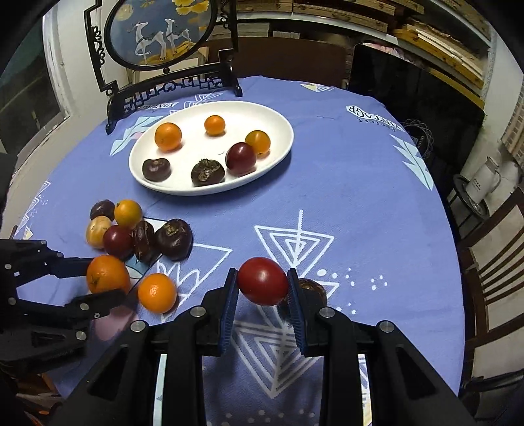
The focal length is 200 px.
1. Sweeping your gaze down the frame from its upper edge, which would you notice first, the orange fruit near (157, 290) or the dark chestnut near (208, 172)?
the dark chestnut
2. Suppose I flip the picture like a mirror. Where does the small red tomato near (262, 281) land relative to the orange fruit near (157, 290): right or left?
left
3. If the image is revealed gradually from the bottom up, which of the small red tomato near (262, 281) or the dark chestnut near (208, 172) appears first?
the small red tomato
